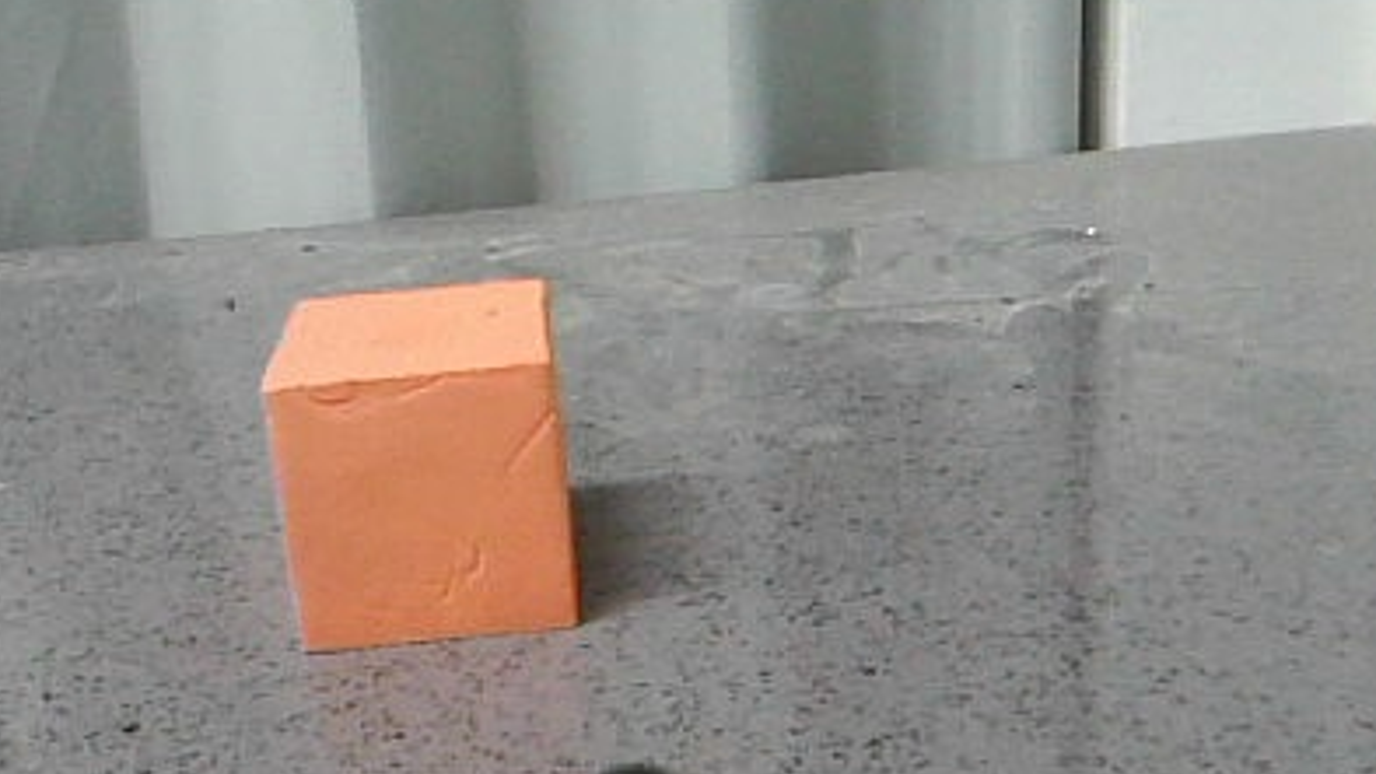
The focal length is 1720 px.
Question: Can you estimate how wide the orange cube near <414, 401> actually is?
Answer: Roughly 60 millimeters

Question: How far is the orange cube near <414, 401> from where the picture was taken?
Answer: Roughly 353 millimeters

